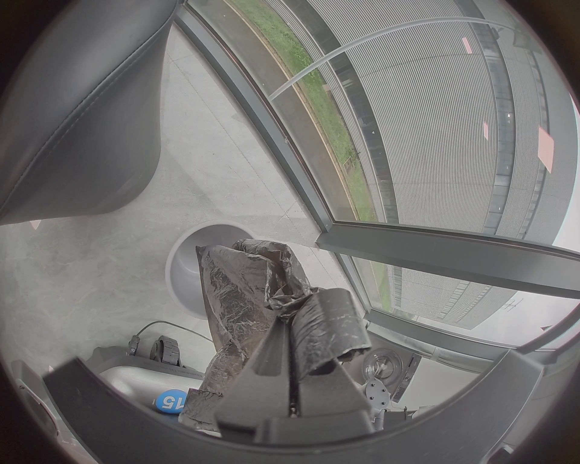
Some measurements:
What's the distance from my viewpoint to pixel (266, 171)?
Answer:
It's roughly 61.5 cm from the lens.
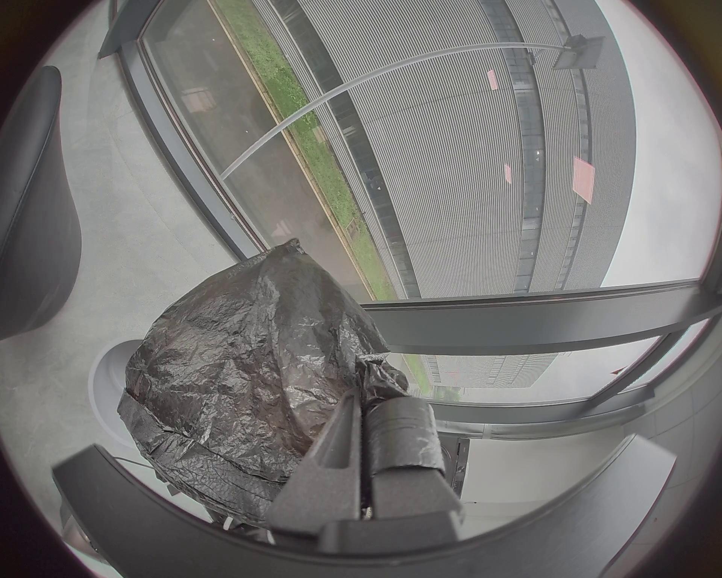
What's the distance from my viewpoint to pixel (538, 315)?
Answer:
It's roughly 45.9 cm from the lens.
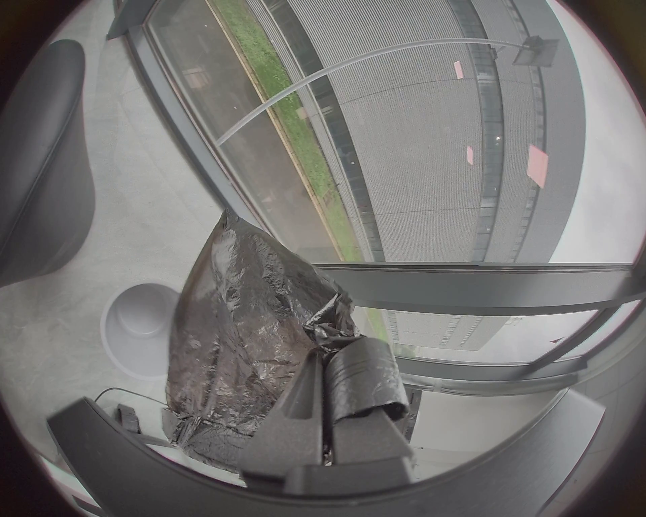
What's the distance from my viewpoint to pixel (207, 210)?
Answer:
It's roughly 57.2 cm from the lens.
